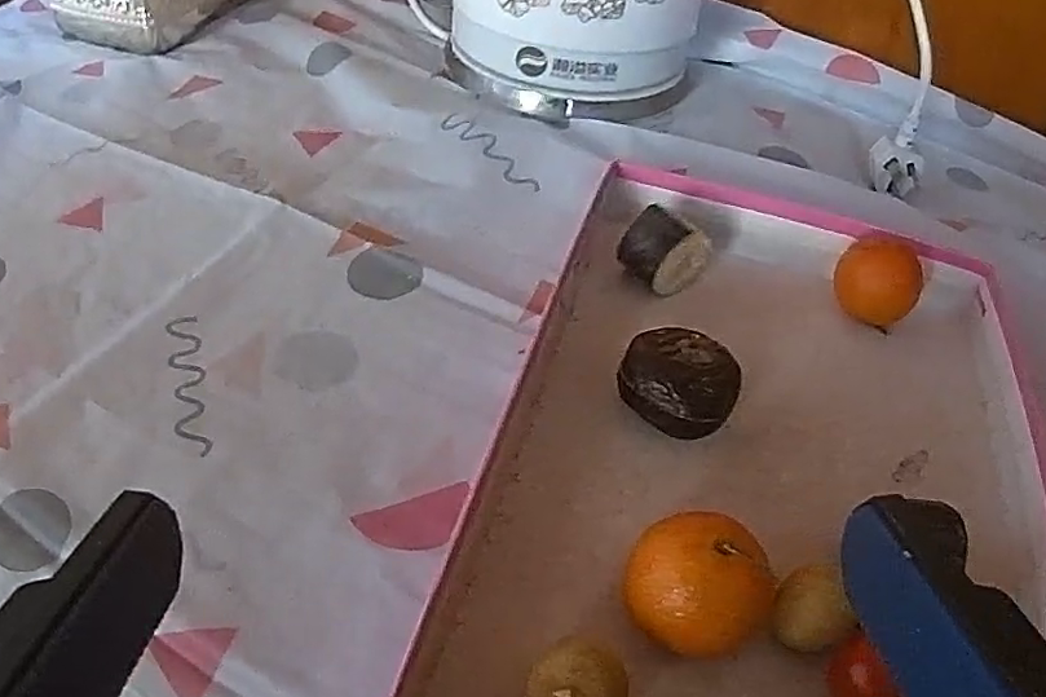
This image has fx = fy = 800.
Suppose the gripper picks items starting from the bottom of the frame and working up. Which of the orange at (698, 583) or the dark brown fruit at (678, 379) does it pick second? The dark brown fruit
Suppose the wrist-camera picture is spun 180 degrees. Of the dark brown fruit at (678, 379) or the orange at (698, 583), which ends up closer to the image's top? The orange
